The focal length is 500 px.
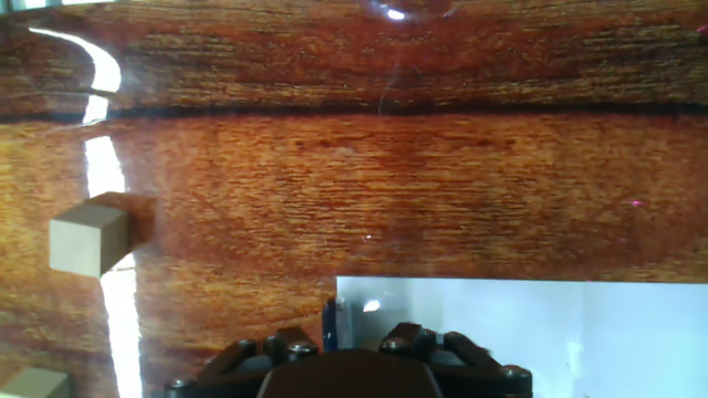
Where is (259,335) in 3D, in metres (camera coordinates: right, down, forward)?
(-0.062, 0.090, 0.318)

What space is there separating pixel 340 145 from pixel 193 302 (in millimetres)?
138

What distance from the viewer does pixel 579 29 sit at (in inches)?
10.18

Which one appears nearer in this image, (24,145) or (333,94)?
(333,94)

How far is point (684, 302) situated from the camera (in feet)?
0.961

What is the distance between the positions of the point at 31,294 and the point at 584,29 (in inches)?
14.36

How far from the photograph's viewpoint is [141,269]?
31.2 cm

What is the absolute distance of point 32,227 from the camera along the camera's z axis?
31.0 cm

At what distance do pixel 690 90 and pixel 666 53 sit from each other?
0.024 meters

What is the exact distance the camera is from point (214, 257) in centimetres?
30.7

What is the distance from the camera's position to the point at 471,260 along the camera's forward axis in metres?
0.296

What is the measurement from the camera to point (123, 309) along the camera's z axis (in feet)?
1.051

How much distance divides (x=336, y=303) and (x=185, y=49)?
6.52 inches

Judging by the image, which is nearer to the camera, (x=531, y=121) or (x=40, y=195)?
(x=531, y=121)

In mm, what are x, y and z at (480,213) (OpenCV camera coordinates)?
(71, 11, 288)

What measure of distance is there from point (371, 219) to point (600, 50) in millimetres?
152

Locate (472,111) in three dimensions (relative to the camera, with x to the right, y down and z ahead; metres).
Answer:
(0.063, -0.045, 0.273)

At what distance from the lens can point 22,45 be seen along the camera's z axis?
0.280 m

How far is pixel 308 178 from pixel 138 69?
0.111 metres

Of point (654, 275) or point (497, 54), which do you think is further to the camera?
point (654, 275)

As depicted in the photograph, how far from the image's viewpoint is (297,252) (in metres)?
0.302
